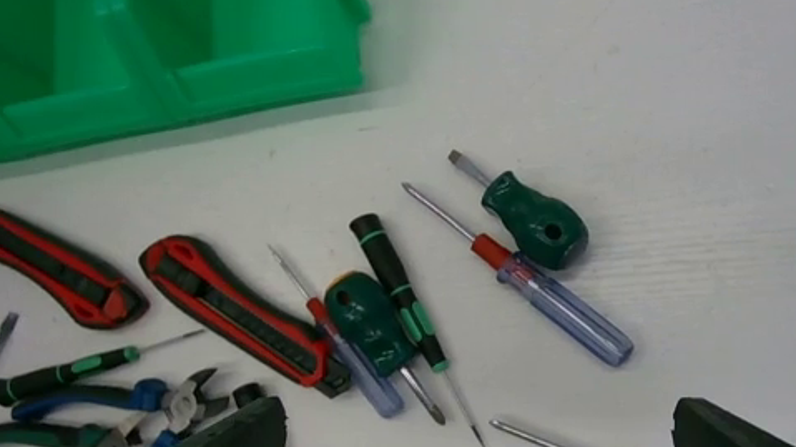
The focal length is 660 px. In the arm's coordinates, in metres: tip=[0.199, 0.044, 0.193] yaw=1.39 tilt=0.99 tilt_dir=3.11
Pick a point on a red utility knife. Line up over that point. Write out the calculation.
Red utility knife: at (97, 294)
Where the gripper would land: (565, 406)
Gap right in the image ≈ -0.280 m
Gap up in the image ≈ 0.069 m
Image right, in the arm's axes = (cos(yaw), sin(yaw)) = (cos(1.39), sin(1.39)) = (0.180, 0.984)
Image up, in the arm's axes = (-sin(yaw), cos(yaw)) = (-0.984, 0.180)
Move = gap right × image right + gap up × image up = -0.280 × (0.180, 0.984) + 0.069 × (-0.984, 0.180) = (-0.118, -0.263) m
Target = tip + move = (0.199, 0.044) + (-0.118, -0.263) = (0.081, -0.219) m
Distance to move = √((-0.118)² + (-0.263)²) = 0.288 m
Lined up before moving (within 0.02 m)? 0.288 ≥ 0.02, so no
